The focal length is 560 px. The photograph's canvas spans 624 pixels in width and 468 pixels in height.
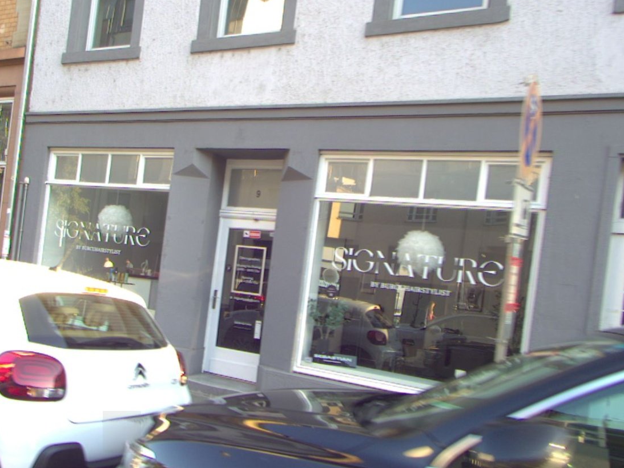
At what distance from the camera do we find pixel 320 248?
712cm

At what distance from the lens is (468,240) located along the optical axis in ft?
37.1

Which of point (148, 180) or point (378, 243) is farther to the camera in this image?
point (378, 243)

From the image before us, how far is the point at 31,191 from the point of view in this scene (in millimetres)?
8304

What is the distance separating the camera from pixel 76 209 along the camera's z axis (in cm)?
917

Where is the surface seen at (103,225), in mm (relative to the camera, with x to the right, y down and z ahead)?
(-2989, -128, 7808)

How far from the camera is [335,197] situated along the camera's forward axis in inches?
262

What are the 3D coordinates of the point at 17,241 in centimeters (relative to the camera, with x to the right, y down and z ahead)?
(-459, 8, 829)

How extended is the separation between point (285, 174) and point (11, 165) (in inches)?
187

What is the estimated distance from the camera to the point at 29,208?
8272 mm

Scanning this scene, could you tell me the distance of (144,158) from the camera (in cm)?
776

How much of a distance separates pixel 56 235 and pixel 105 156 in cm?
150

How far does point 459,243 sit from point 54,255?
742 centimetres

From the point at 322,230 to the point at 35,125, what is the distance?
16.0 feet

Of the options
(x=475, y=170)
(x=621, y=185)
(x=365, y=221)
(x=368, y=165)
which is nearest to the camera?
(x=621, y=185)

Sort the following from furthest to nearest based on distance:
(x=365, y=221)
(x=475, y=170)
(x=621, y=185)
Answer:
(x=365, y=221), (x=475, y=170), (x=621, y=185)

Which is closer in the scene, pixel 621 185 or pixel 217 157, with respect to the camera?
pixel 621 185

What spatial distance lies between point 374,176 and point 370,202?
0.94ft

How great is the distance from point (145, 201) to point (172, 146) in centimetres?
378

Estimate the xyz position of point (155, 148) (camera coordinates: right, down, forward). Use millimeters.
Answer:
(-2142, -1126, 7598)

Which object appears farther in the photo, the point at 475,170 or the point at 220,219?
the point at 220,219

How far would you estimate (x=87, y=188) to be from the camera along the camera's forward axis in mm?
8000

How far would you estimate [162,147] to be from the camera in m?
7.53
